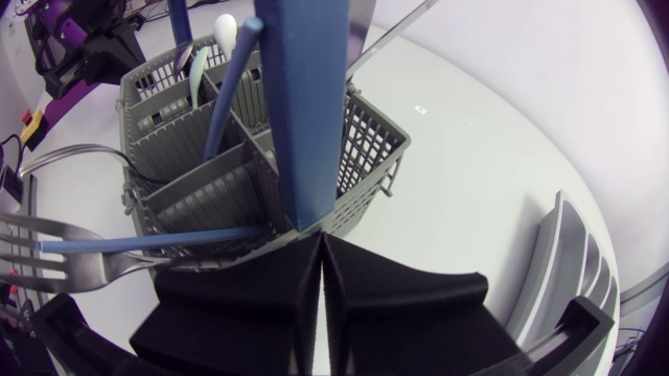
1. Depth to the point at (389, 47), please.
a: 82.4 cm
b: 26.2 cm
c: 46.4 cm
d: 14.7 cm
c: 46.4 cm
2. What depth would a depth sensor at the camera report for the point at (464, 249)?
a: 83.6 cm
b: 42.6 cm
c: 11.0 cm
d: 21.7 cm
d: 21.7 cm
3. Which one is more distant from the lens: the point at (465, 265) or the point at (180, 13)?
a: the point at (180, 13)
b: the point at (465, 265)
b: the point at (465, 265)
